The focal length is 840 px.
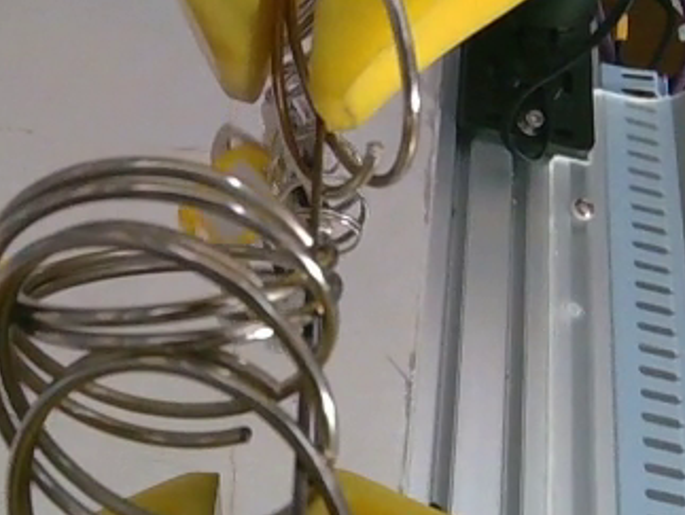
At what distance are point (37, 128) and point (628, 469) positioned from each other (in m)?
0.302

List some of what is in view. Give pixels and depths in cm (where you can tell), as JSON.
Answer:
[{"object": "slotted metal rail", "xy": [622, 338], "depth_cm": 40.0}, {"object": "keyring", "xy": [304, 382]}]

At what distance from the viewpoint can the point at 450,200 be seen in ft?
1.357

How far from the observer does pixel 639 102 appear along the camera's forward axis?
471 mm

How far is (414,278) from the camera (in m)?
0.389

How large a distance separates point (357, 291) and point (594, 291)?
11.5cm

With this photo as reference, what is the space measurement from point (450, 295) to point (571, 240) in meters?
0.072

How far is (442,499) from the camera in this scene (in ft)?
1.140

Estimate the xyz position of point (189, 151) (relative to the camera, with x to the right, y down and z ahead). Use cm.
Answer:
(-7.3, -5.1, 39.2)

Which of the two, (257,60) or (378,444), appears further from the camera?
(378,444)

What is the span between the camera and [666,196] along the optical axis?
445mm

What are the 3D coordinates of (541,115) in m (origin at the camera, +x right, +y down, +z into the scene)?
(0.100, -0.073, 0.435)

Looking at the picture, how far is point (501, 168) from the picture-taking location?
1.411ft

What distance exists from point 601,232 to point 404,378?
0.133 meters

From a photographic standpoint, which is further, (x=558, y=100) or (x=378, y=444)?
(x=558, y=100)

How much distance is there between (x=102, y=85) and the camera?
1.300ft

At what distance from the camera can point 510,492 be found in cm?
35.5

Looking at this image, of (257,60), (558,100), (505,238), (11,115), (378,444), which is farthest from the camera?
(558,100)
